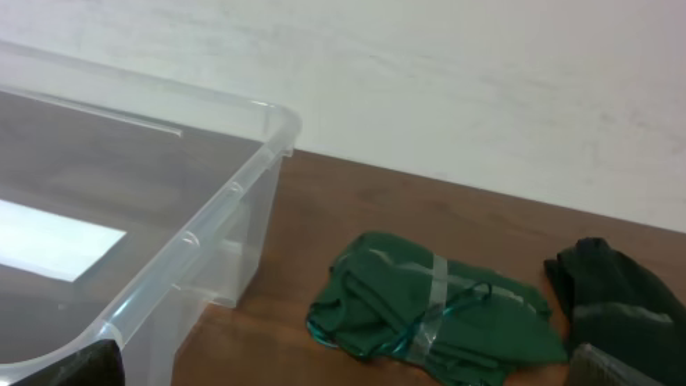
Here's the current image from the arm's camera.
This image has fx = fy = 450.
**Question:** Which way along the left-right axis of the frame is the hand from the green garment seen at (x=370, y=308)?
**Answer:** Left

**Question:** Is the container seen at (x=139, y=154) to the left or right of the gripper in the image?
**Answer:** Left

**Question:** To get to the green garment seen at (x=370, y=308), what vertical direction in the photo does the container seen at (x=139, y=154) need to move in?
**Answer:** Down

